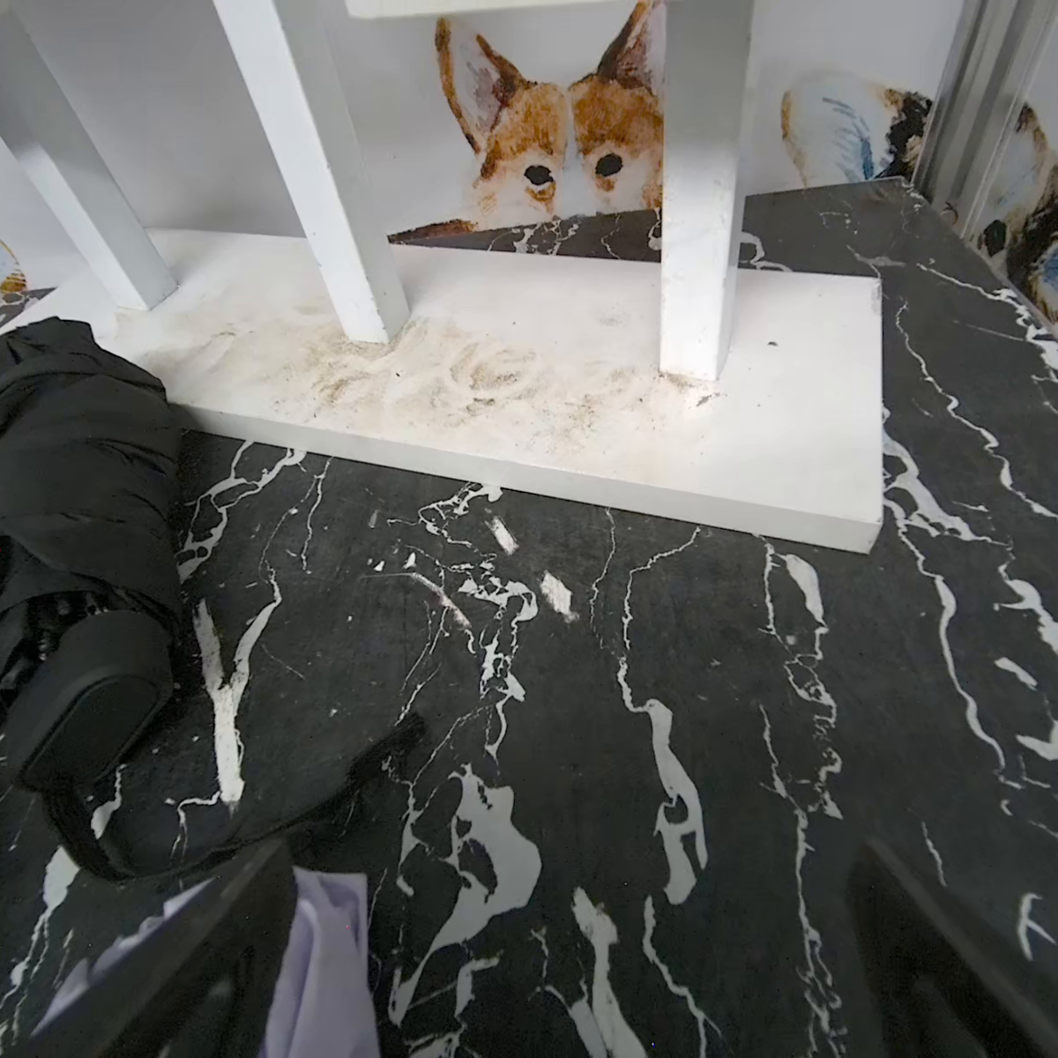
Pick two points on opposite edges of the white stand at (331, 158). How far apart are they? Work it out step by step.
True span: about 3.3 cm
Edge pixels: (283, 177), (359, 148)
Span in pixels = sqrt((359 - 283)^2 + (177 - 148)^2) = 81 px
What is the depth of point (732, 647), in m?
0.198
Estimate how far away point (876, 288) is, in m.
0.285
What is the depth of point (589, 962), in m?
0.150
